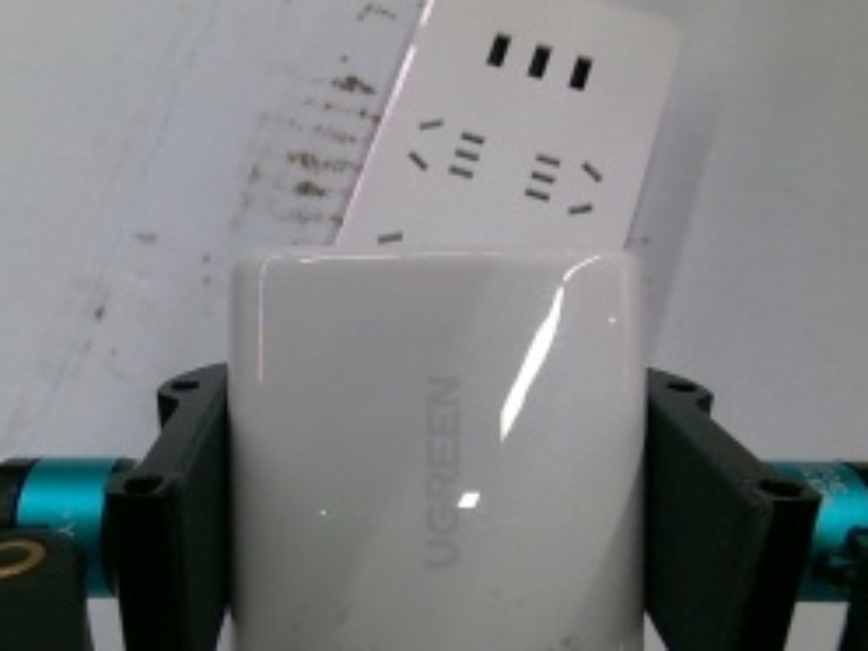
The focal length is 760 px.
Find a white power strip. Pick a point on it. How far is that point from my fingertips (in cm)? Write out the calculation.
Where the fingertips would meet: at (422, 463), depth ≈ 11.4 cm
White power strip: at (509, 159), depth ≈ 24.2 cm
Forward = object depth - fingertip depth = 24.2 - 11.4 = 12.8 cm
Right of the fingertips ≈ 3.9 cm
Down from the fingertips ≈ -8.8 cm
Total distance = sqrt(forward^2 + right^2 + down^2) = sqrt(12.8^2 + 3.9^2 + (-8.8)^2) = 16.0 cm
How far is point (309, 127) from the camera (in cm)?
27.8
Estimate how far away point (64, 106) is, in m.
0.28
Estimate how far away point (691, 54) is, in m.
0.28
